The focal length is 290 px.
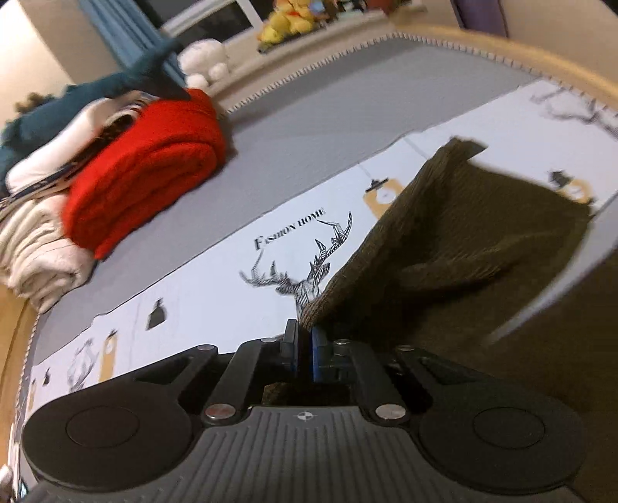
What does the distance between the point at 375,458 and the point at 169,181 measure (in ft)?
2.660

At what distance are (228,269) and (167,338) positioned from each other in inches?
6.31

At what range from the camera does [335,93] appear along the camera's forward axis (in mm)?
736

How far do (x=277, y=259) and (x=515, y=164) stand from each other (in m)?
0.384

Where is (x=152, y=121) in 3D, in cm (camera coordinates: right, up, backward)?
(-43.0, 38.7, -66.0)

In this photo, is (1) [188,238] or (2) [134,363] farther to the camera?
(1) [188,238]

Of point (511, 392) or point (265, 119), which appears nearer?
point (511, 392)

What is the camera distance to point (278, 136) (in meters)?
0.703

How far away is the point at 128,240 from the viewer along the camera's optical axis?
2.572 ft

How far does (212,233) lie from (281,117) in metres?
0.457

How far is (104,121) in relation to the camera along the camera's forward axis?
2.082 feet

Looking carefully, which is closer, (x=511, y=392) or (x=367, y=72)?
(x=511, y=392)

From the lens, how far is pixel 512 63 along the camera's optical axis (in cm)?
47.0

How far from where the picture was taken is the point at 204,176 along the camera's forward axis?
0.727 metres

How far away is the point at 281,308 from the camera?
36.9 centimetres

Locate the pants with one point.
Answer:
[455, 247]

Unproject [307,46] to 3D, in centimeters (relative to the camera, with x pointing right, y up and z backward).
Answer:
(0.5, 87.4, -95.0)

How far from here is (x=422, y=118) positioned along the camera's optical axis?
0.480 metres
